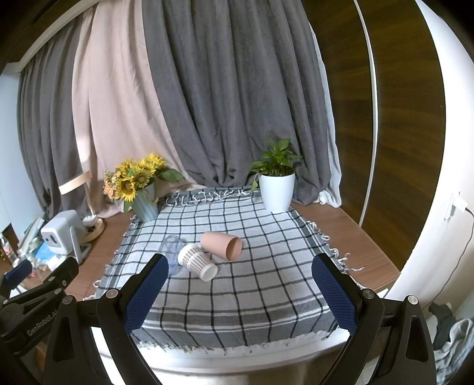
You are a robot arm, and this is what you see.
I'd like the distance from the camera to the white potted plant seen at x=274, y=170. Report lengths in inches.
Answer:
about 25.7 inches
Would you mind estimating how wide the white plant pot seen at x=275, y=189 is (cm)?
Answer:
about 12.1 centimeters
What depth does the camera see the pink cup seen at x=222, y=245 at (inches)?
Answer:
about 18.5 inches
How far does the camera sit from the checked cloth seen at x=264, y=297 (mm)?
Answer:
about 379 millimeters
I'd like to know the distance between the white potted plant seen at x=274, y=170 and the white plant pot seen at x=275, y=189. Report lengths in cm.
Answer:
about 7.0 centimeters
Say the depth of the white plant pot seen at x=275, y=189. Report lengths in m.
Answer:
about 0.644 meters
